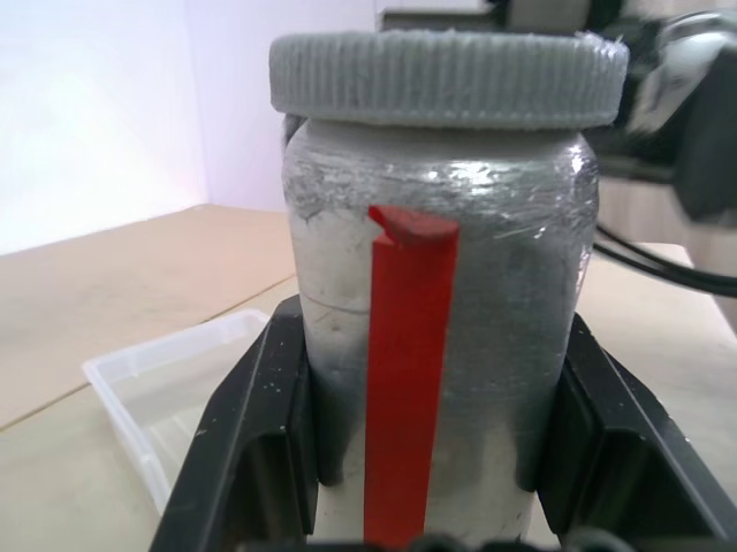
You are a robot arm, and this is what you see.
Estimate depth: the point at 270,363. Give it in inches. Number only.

2.7

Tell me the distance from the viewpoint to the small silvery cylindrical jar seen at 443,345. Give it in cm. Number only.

5.8

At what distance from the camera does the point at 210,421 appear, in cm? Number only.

6.1

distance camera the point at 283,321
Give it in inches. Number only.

3.0

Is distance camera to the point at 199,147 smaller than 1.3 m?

Yes

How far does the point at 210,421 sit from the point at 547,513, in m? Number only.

0.053

